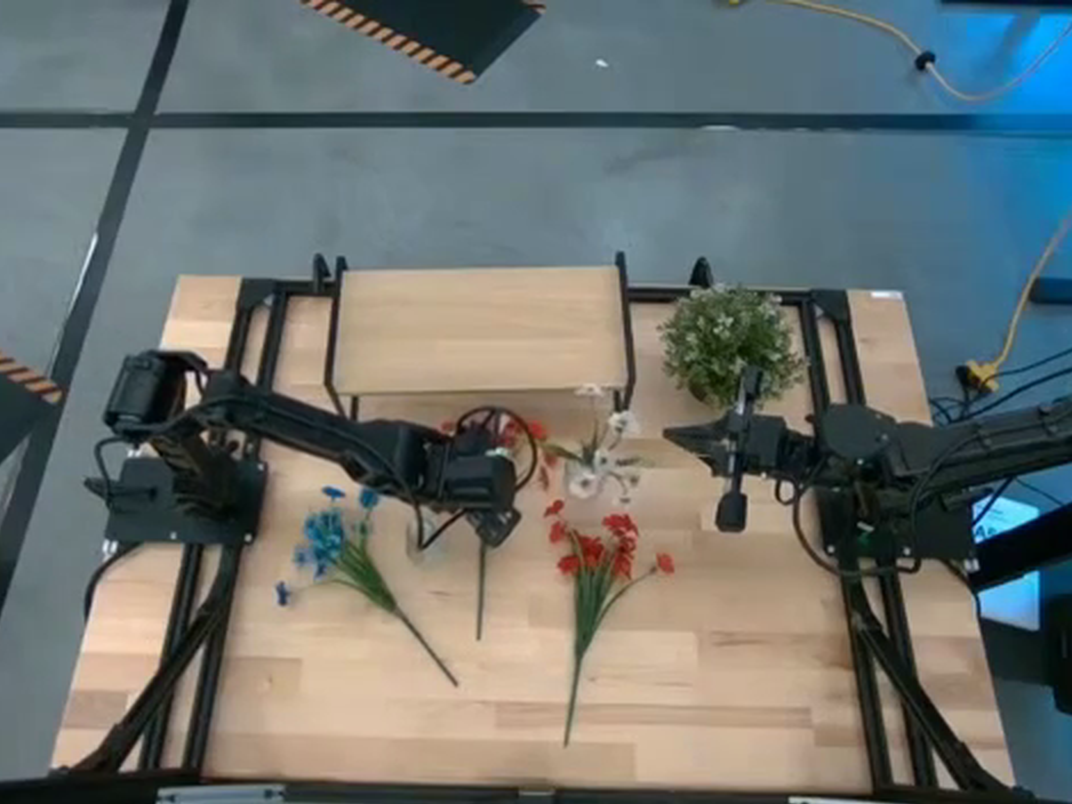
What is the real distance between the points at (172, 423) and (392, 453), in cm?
20.8
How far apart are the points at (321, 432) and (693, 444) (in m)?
0.408
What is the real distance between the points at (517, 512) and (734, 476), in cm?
26.2
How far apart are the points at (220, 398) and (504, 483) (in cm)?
30.3
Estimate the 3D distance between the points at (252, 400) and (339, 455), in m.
0.101
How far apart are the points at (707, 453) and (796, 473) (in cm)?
9.8
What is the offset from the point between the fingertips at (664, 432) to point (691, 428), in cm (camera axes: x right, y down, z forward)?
2.9, -0.6, -1.2
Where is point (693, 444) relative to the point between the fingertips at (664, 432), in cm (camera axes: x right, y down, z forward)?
3.1, 1.2, -1.7
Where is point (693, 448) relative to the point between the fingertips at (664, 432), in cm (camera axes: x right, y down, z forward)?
3.0, 1.8, -1.9
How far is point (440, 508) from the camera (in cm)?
87.3
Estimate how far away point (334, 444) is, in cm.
72.9
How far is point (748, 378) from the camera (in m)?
0.819
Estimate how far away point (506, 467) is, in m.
0.812
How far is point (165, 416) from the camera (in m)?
0.696
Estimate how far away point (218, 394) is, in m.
0.674
